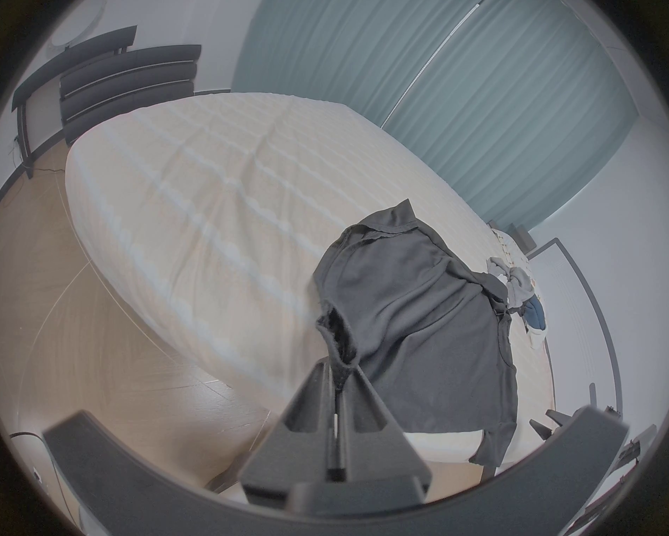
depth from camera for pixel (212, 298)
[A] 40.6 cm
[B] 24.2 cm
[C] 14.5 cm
C
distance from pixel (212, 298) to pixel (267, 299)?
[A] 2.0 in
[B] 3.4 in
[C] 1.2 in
A
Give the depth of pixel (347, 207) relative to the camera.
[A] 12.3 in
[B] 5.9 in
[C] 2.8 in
A
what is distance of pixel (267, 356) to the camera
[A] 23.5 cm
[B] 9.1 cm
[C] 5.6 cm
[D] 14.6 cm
D
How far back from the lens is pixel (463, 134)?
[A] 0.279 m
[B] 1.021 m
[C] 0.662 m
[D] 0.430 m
B
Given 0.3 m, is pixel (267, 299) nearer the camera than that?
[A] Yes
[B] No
A
